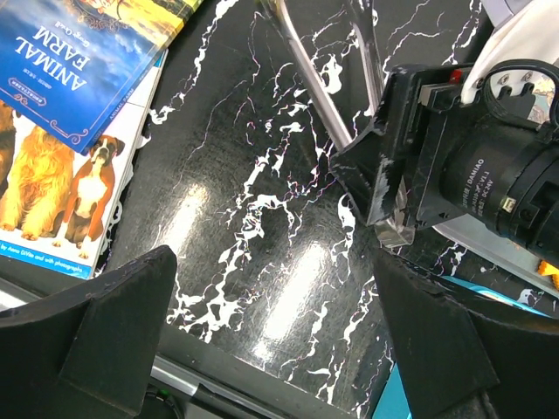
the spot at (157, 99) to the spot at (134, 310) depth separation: 22.0 centimeters.
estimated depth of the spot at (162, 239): 32.8 centimeters.
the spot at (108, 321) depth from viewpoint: 9.0 centimeters.
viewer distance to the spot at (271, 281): 33.6 centimeters.
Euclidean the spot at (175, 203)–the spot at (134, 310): 23.2 centimeters.
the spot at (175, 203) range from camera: 32.9 centimeters.
